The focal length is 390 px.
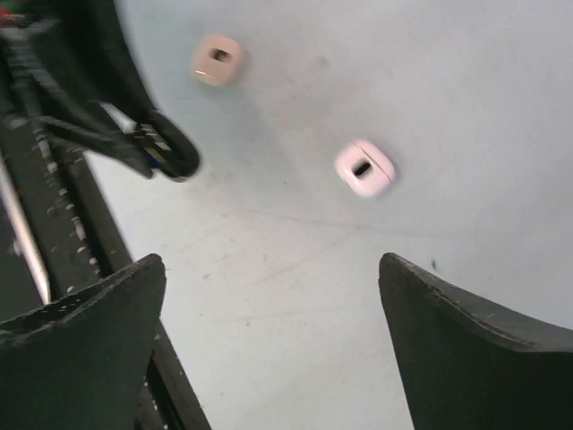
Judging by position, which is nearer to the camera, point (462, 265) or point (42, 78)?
point (42, 78)

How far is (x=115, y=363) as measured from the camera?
0.10 m

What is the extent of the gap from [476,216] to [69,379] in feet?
1.22

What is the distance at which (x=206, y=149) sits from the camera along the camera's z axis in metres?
0.39

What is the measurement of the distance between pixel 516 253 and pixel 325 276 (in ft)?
0.58

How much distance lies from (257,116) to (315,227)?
0.13 metres

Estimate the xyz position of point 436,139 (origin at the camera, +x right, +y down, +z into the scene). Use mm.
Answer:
(149, -75, 389)

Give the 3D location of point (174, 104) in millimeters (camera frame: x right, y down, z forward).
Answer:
(-119, -117, 401)

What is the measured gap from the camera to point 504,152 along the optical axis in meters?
0.39

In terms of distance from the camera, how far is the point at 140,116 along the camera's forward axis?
0.815 ft

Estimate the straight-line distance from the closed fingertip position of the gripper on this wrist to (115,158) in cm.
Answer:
17.0

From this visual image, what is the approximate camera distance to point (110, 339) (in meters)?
0.10

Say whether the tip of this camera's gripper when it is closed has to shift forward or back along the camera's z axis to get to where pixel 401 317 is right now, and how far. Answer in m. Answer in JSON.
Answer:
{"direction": "back", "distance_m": 0.026}

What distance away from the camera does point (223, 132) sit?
1.292ft

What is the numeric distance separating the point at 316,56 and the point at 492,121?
191 millimetres

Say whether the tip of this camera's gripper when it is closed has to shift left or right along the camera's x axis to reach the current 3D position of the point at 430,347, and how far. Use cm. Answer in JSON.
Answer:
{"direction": "right", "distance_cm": 4.4}

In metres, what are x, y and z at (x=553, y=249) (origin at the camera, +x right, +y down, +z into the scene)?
(0.248, 0.032, 0.364)

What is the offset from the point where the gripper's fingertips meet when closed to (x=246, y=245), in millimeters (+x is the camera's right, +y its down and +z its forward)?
(-32, 11, 220)

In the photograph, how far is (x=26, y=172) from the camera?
15.21 inches

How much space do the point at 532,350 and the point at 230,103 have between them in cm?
37.9

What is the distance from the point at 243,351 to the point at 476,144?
301mm

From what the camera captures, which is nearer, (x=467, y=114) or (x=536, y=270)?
(x=536, y=270)

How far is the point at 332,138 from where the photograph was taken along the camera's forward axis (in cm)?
39.0

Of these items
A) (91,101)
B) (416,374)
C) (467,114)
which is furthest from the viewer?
(467,114)

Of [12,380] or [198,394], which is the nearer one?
[12,380]

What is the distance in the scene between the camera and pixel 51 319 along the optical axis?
3.31 inches

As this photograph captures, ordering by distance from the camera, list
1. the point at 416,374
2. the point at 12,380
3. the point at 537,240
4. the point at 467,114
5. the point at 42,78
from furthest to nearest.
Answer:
1. the point at 467,114
2. the point at 537,240
3. the point at 42,78
4. the point at 416,374
5. the point at 12,380
